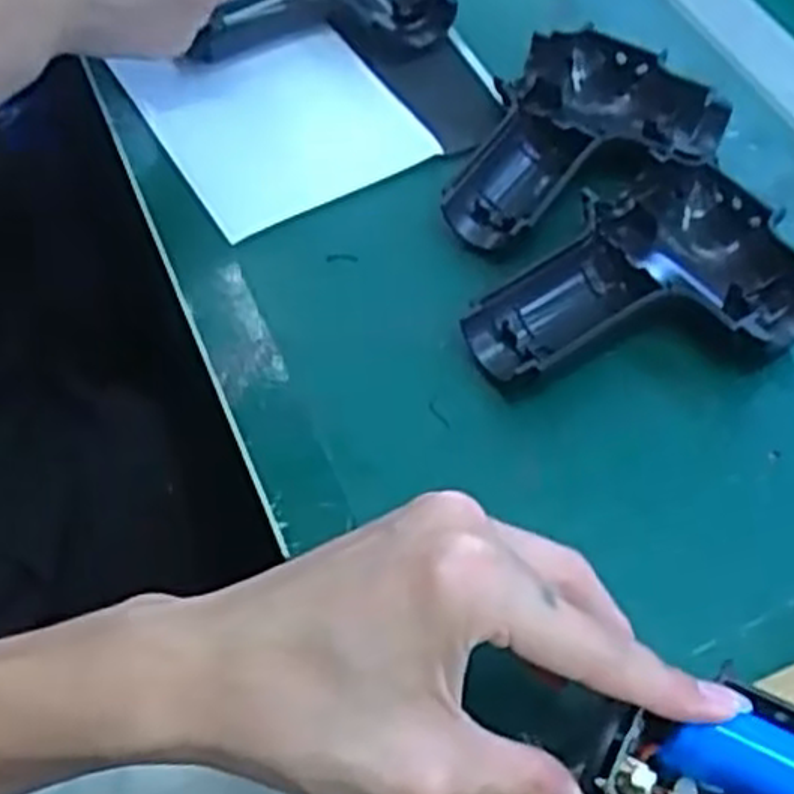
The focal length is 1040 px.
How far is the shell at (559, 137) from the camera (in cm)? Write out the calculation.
Edges: (609, 34), (483, 253)
True size ≈ 11.4 cm
Apparent size = √((609 − 483)² + (253 − 34)²) = 253 px
Depth = focal length × true size ÷ apparent size = 1040 × 11.4 ÷ 253 = 46.9 cm
